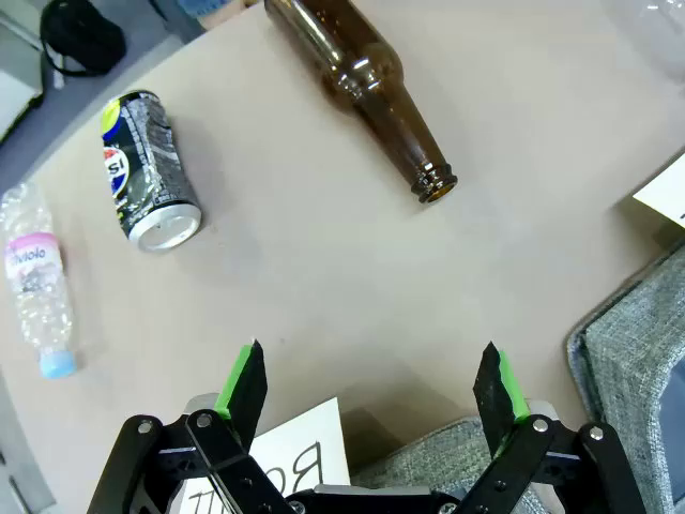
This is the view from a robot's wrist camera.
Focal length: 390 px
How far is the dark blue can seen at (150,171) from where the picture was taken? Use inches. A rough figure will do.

8 inches

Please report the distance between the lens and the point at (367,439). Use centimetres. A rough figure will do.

23 centimetres

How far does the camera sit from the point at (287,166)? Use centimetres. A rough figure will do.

25 centimetres

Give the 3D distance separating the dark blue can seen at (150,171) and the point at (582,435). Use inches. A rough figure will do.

10 inches

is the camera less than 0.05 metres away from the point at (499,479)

no

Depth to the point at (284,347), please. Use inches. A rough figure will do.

9 inches

